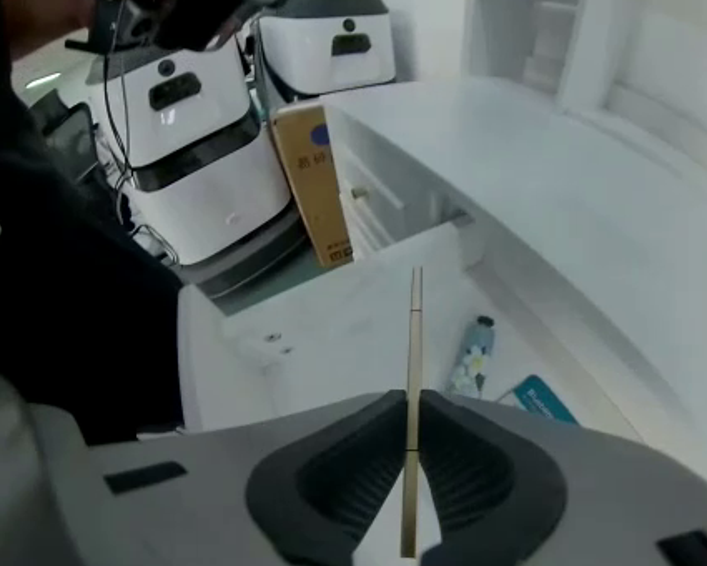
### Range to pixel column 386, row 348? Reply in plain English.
25.2 centimeters from the camera.

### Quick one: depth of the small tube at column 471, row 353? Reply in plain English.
Approximately 21.3 centimeters.

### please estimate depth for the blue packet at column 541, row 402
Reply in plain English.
Looks like 18.5 centimeters.

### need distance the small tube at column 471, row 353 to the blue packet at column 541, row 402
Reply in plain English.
Approximately 8.6 centimeters.

